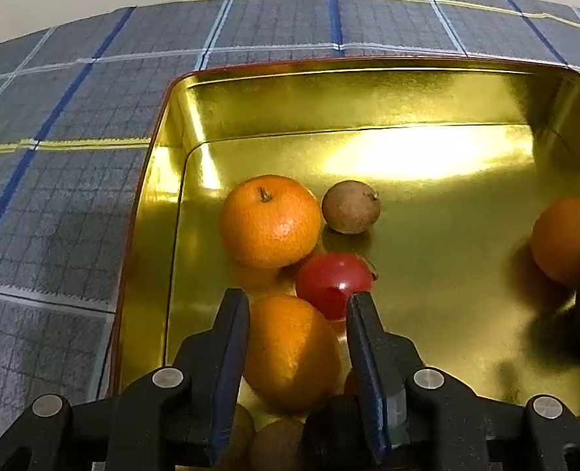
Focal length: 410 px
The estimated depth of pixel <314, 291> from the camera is 14.8 cm.
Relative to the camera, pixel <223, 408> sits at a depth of 7.8 cm.
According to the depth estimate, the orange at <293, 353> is 12.6 cm from the camera.
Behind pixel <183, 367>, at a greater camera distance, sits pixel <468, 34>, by 21.6 cm.
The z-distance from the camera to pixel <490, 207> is 19.2 cm.
